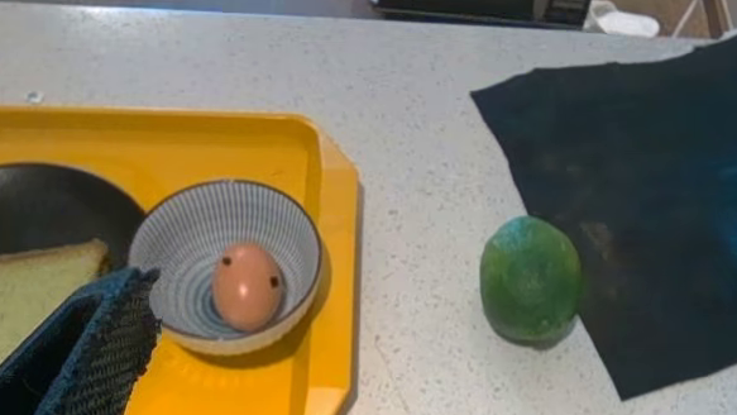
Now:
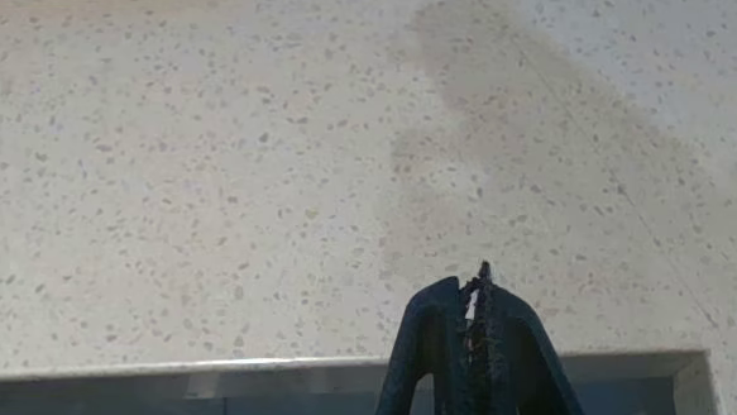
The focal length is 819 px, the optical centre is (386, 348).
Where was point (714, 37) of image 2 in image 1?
out of view
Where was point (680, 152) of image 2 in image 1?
out of view
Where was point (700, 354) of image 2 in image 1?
out of view
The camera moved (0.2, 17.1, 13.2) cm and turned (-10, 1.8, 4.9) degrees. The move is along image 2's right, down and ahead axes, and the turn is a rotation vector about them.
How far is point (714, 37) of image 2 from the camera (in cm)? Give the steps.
Match in image 1: out of view, so can't triangulate
Depth by eye ≈ 34.9 cm
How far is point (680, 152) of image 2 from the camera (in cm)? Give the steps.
Match in image 1: out of view, so can't triangulate
Depth by eye ≈ 33.0 cm
